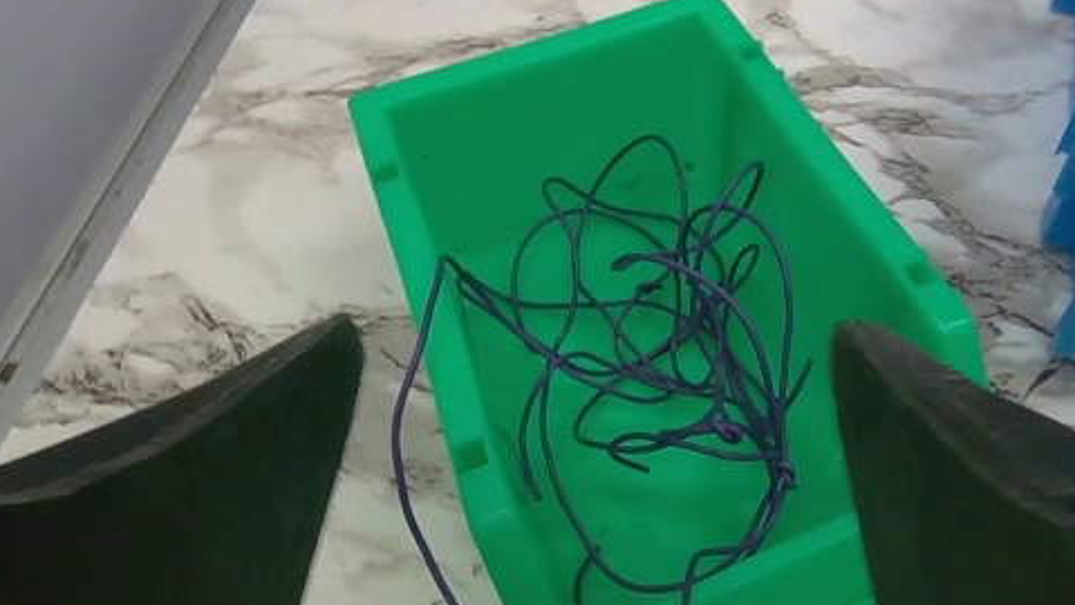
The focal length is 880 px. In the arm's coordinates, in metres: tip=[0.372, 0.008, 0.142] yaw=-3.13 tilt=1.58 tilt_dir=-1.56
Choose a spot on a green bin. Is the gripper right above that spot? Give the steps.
Green bin: pixel (567, 61)
Going straight down, the gripper lands at: (632, 584)
Error right in the picture: about -0.016 m
Error up in the picture: about 0.133 m
Picture right, in the arm's axes = (cos(yaw), sin(yaw)) = (cos(-3.13), sin(-3.13)) = (-1.000, -0.012)
Picture up, in the arm's axes = (-sin(yaw), cos(yaw)) = (0.012, -1.000)
Move = error right * picture right + error up * picture up = -0.016 * (-1.000, -0.012) + 0.133 * (0.012, -1.000) = (0.018, -0.133) m
Goal = tip + move = (0.372, 0.008) + (0.018, -0.133) = (0.390, -0.125) m
Length of the move = sqrt(0.018^2 + (-0.133)^2) = 0.134 m
Lined up (within 0.02 m)? 0.134 >= 0.02, so no
